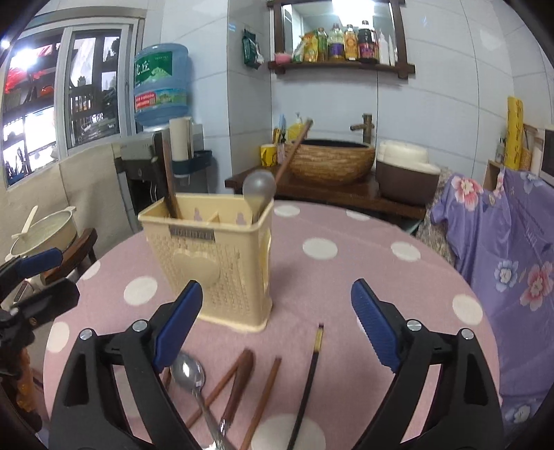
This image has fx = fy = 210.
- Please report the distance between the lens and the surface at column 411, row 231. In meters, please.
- 0.635m
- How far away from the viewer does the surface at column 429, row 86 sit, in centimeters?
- 68.1cm
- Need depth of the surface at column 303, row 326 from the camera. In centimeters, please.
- 25.2cm
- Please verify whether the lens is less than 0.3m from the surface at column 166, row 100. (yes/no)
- no
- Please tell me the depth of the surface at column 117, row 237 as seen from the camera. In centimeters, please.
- 87.3cm
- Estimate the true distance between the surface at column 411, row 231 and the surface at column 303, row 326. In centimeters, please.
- 59.0cm
